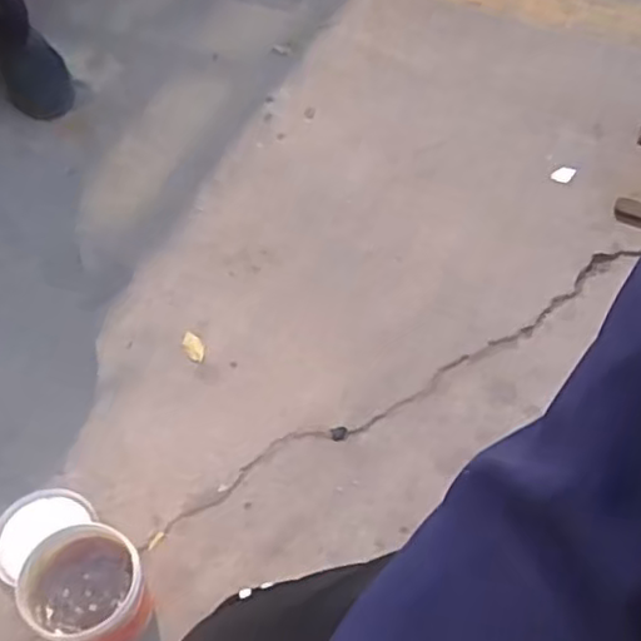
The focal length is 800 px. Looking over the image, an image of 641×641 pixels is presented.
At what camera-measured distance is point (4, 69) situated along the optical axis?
1.426 meters

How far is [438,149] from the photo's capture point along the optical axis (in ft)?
4.463

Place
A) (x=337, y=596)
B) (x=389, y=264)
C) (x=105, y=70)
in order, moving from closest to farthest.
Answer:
1. (x=337, y=596)
2. (x=389, y=264)
3. (x=105, y=70)

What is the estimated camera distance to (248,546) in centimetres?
98.1

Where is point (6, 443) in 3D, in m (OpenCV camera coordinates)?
(-0.400, 0.159, 1.057)

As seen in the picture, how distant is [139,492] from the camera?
1016 mm

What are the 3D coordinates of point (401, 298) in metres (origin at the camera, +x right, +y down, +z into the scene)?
(0.122, -0.033, 1.209)

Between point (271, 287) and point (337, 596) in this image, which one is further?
point (271, 287)

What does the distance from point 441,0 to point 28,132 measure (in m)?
0.824

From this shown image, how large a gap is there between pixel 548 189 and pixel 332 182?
35.5 centimetres

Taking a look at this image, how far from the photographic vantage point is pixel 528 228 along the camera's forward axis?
126.8 centimetres

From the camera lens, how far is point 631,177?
1320 millimetres

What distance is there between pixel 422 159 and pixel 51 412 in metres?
0.703

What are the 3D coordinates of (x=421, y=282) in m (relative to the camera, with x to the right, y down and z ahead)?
(0.154, -0.058, 1.220)

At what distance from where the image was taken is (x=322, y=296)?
48.16 inches

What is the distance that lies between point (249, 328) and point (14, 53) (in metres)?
0.669

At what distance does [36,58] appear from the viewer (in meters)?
1.442

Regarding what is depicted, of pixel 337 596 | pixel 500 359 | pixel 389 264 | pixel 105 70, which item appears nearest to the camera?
pixel 337 596

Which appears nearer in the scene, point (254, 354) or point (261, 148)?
point (254, 354)

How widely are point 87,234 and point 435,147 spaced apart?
0.580 metres

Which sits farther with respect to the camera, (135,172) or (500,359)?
(135,172)

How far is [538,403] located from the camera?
42.67 inches

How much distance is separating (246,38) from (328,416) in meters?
0.802
